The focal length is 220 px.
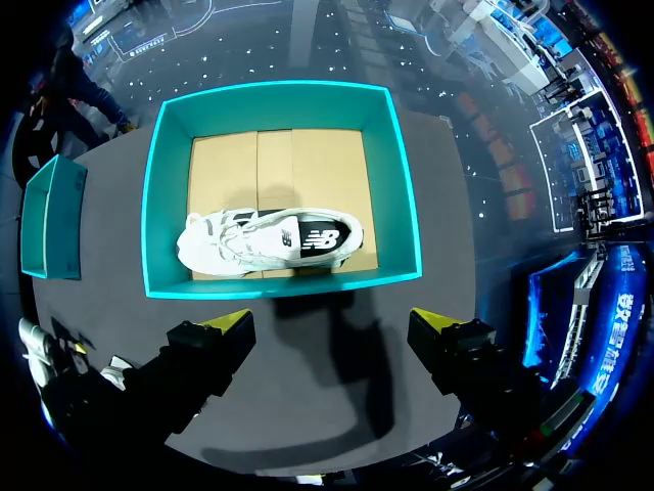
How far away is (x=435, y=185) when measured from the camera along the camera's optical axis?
450 millimetres

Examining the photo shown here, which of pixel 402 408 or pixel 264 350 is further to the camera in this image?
pixel 402 408

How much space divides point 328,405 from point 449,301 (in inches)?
13.99

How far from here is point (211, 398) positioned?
31.5 centimetres

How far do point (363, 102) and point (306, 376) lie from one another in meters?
0.517

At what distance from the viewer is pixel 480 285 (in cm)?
123.0

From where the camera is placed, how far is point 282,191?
0.378 meters

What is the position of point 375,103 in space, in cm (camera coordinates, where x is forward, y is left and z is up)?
(32.1, -7.6, 22.9)

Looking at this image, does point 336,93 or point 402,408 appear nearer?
point 336,93

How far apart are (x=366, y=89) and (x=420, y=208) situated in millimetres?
266

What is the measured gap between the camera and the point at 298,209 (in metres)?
0.285

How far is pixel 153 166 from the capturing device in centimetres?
22.1

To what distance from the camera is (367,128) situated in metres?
0.383

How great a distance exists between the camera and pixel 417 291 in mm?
416

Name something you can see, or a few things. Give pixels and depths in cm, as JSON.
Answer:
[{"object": "white sneaker", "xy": [271, 240], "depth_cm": 27.2}]

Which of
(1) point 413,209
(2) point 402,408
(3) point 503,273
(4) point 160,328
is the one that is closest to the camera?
(1) point 413,209

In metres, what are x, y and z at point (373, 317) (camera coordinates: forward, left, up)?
(0.394, -0.081, -0.158)

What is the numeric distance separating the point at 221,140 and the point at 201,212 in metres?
0.148
